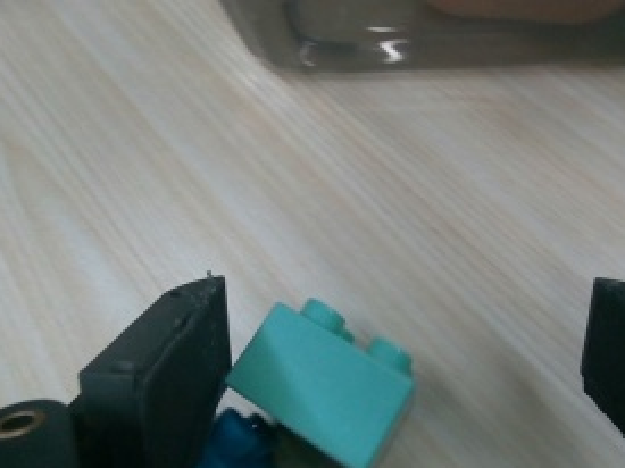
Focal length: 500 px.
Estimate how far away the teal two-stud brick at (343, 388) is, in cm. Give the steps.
Actual size ≈ 2.5 cm
Opposite edges: (257, 330), (397, 424)
Size in pixels = √((397 − 257)² + (424 − 330)²) = 169 px
Distance = focal length × actual size / size in pixels = 500 × 2.5 / 169 = 7.4 cm
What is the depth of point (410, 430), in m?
0.118
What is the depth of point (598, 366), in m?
0.089
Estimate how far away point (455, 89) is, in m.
0.149
